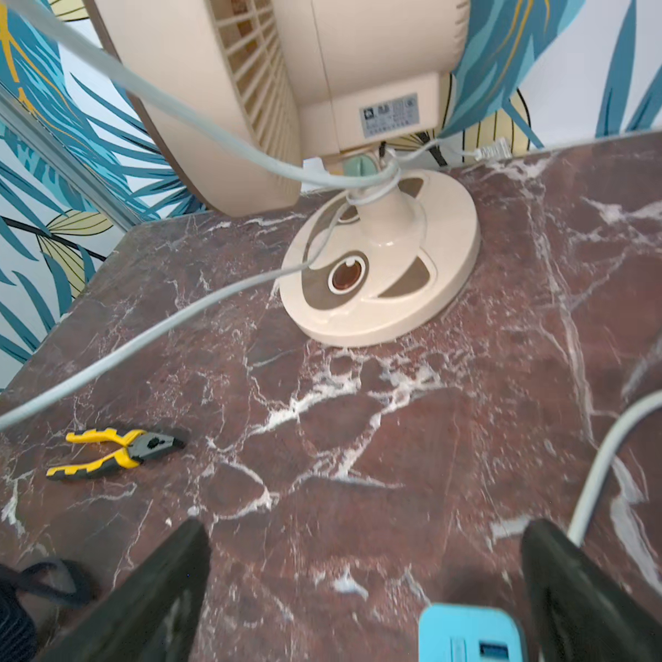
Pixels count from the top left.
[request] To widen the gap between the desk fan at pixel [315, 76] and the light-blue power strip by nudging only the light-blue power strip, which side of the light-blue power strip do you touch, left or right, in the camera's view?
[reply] left
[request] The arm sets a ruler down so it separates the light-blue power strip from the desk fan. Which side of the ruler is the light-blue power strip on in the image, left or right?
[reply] right
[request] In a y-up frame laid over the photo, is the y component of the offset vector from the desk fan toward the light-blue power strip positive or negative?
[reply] negative
